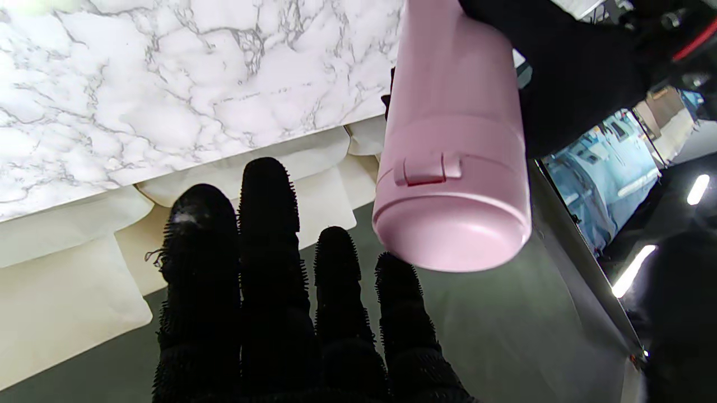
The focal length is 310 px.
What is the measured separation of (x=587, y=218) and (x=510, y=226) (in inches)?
97.07

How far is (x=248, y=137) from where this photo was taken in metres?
0.424

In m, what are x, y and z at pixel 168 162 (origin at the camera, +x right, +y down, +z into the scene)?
(-0.227, -0.054, 0.380)

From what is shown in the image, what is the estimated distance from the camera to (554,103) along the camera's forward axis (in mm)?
163

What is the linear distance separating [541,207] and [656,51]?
112.1 cm

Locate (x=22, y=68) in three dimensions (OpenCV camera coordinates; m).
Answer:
(-0.205, -0.086, 0.186)

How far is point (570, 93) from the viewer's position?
0.159 meters

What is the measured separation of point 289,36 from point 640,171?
12.186 ft

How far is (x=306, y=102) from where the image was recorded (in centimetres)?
41.1

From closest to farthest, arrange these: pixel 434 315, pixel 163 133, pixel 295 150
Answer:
pixel 163 133
pixel 295 150
pixel 434 315

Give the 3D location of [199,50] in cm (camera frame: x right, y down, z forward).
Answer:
(-12.1, -12.4, 24.2)

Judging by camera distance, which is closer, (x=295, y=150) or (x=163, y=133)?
(x=163, y=133)

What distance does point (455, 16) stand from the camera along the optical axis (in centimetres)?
15.2

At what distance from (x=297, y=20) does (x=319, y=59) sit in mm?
71

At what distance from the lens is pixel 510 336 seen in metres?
0.836

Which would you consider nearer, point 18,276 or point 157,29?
point 157,29

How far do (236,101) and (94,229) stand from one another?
1.056ft

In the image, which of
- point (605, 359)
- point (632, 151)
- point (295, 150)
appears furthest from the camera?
point (632, 151)

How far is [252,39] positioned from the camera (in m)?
0.260

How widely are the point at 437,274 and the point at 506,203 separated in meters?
0.715

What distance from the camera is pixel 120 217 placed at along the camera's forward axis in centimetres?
47.6

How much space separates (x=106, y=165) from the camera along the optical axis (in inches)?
12.77

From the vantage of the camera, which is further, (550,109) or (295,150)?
(295,150)
